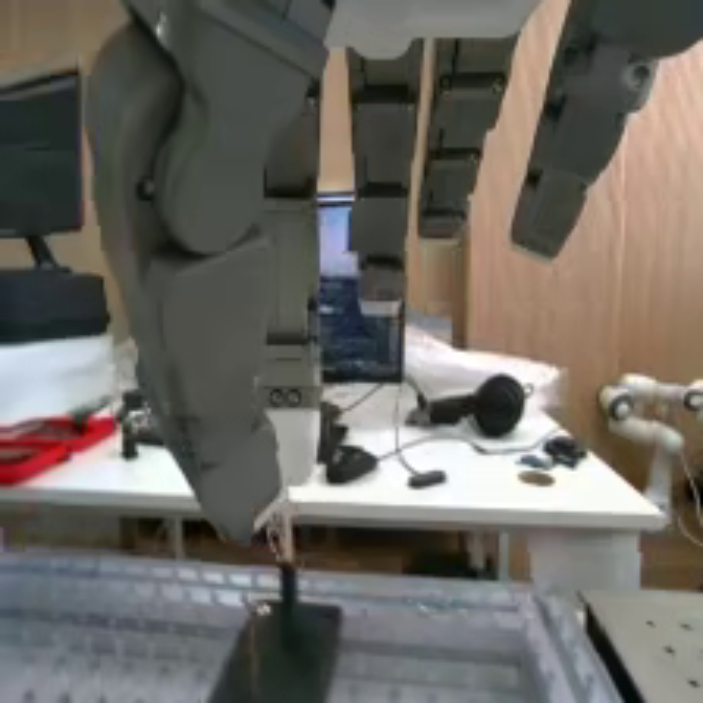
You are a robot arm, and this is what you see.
Please give distance of the spot at (39, 274) from the spot at (591, 381). Report lengths in mm. Roughly is fine. Don't use digits.
Two thousand five hundred eighty-eight millimetres.
The spot at (657, 431) vs the spot at (670, 616): is the first one farther from the camera? Yes or no?
Yes.
For this image, is the camera closer to the spot at (591, 381) or not, when compared with the spot at (39, 274)? Yes or no?
No.
Estimate the camera's range to the spot at (70, 127). Report lengths in mm. Roughly is fine. Don't use digits.
One thousand one hundred forty-two millimetres.
The spot at (519, 123): more than 1700 millimetres from the lens or not? Yes or no?
Yes.
Tell me the distance between the camera and the spot at (331, 375). Report lengths in mm. Roughly is fine. Don't use digits.
One thousand twenty-two millimetres.
distance from the spot at (331, 375) to the spot at (657, 431), in mm? Roughly is fine. Don't use digits.
Two thousand one hundred seven millimetres.
How far apart, point to point, are the spot at (670, 616) and the spot at (70, 127), in mm? Roughly is fine. Don't use digits.
One thousand four hundred twenty-eight millimetres.
